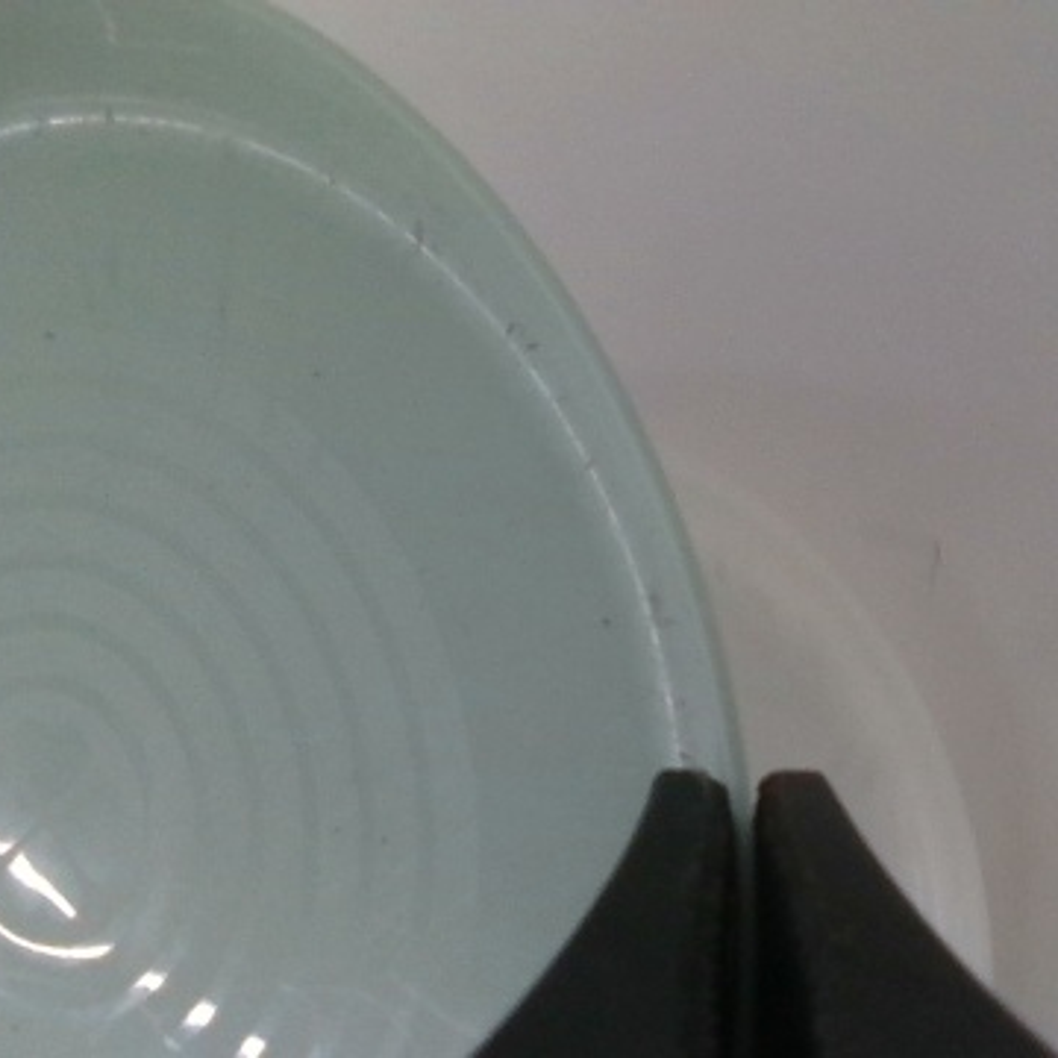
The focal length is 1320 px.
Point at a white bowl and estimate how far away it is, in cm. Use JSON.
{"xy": [883, 733], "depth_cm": 21.8}
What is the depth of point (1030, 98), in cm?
24.0
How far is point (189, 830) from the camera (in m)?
0.146
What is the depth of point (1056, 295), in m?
0.230
